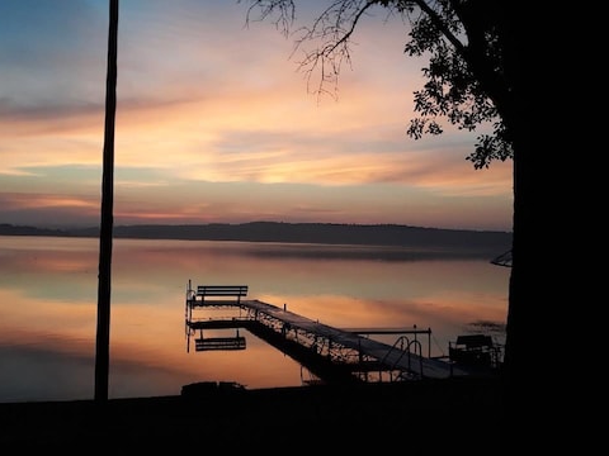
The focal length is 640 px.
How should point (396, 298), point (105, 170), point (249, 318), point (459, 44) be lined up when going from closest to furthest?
point (105, 170)
point (459, 44)
point (249, 318)
point (396, 298)

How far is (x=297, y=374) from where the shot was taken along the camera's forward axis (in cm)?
2752

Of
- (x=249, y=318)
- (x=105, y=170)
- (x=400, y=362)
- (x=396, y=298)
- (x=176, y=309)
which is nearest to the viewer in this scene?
(x=105, y=170)

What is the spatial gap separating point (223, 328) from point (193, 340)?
2.94 m

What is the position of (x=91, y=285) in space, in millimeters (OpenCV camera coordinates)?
(-23535, 6405, 71138)

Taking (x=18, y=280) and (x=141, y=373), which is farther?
(x=18, y=280)

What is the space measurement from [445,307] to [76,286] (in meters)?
38.6

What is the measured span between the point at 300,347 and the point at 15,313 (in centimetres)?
2725

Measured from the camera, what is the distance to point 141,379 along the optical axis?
27567mm

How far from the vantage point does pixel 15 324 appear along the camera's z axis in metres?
42.2

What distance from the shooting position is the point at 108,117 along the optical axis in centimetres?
712

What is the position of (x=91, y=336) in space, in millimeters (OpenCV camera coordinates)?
(-12602, 6442, 38092)

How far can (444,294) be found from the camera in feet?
246

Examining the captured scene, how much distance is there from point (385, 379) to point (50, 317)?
104ft

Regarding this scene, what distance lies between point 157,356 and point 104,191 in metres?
27.2

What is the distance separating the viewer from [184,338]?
38.1m

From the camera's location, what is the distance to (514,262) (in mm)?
3934

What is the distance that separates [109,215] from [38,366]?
25.8 m

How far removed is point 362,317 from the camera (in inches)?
2073

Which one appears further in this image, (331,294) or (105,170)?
(331,294)

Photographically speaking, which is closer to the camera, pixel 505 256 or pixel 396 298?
pixel 505 256

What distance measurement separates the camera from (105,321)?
711 centimetres

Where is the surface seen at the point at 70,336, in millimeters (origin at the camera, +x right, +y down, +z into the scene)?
(-13882, 6442, 38125)
